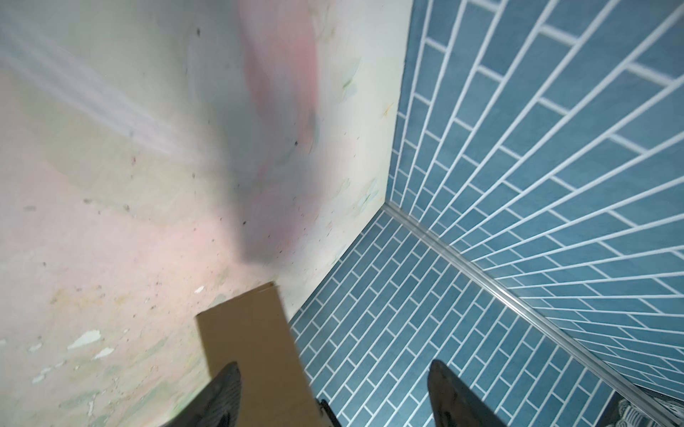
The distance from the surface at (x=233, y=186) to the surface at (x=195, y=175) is 42 millimeters.
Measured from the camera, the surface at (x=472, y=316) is 775 millimeters away.
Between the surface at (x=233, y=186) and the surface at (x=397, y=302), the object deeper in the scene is the surface at (x=397, y=302).
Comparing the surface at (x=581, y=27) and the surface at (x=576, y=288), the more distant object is the surface at (x=576, y=288).
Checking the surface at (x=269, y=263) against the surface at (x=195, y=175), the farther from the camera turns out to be the surface at (x=269, y=263).
